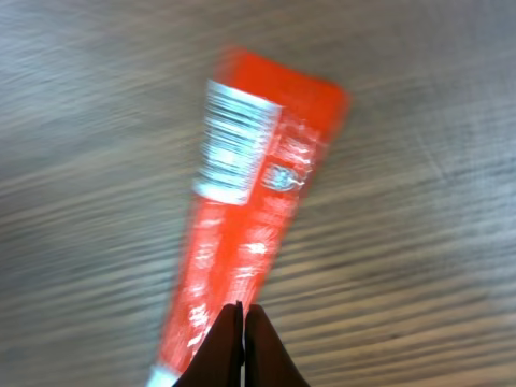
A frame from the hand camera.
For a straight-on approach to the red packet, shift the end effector 1.0 centimeters to the right and 5.1 centimeters up.
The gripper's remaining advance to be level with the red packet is 3.2 centimeters.
